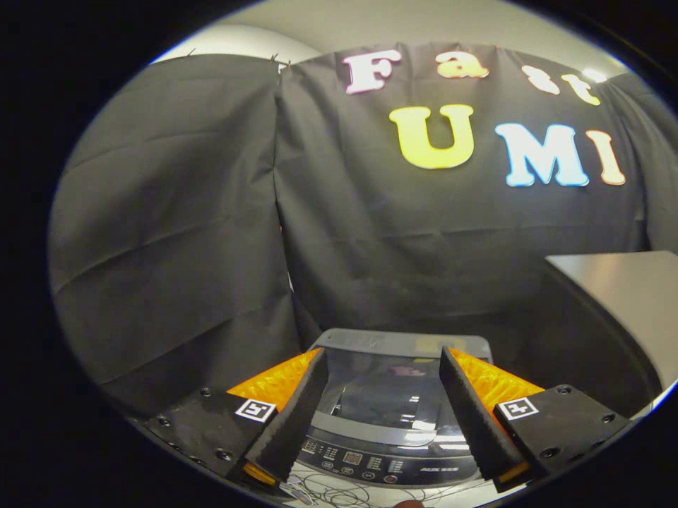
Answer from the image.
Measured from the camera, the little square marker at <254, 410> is 6.6 centimeters away.
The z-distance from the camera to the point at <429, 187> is 76.0 centimeters.
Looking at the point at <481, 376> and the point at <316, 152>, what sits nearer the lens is the point at <481, 376>.
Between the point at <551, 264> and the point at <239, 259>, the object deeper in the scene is the point at <239, 259>.
